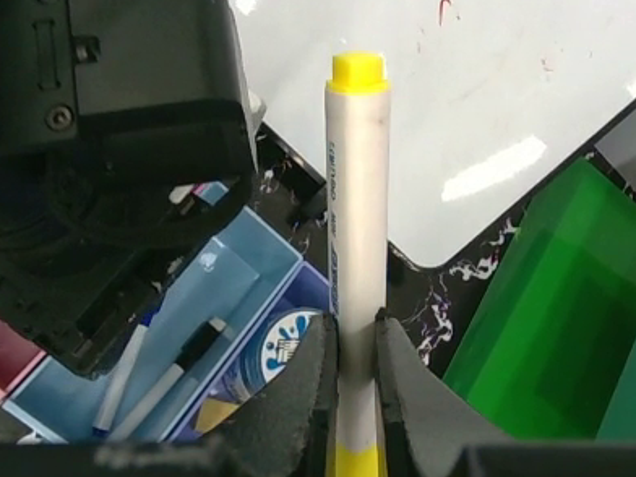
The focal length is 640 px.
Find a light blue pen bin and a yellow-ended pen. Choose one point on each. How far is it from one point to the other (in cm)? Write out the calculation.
Light blue pen bin: at (245, 266), depth ~ 45.3 cm
Yellow-ended pen: at (356, 91), depth ~ 12.1 cm
Gap across the image ~ 9.3 cm
Depth gap = 45.3 - 12.1 = 33.2 cm
Distance = sqrt(gap across the image**2 + depth gap**2) = sqrt(9.3**2 + 33.2**2) = 34.5 cm
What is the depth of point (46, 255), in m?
0.248
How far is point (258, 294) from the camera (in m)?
0.417
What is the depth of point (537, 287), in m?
0.573
